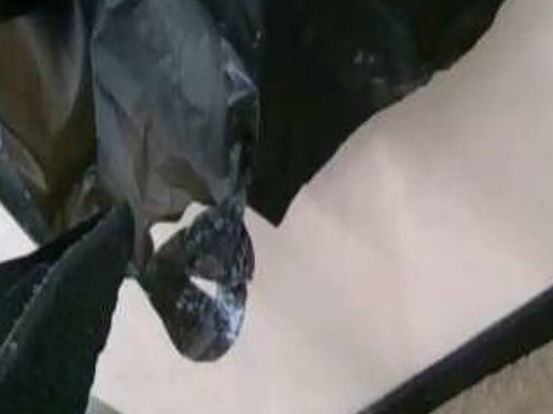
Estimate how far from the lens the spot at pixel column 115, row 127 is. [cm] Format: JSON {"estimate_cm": 21.9}
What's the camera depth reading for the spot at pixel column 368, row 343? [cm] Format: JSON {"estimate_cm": 61.5}
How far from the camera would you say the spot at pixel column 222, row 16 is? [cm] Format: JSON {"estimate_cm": 20.2}
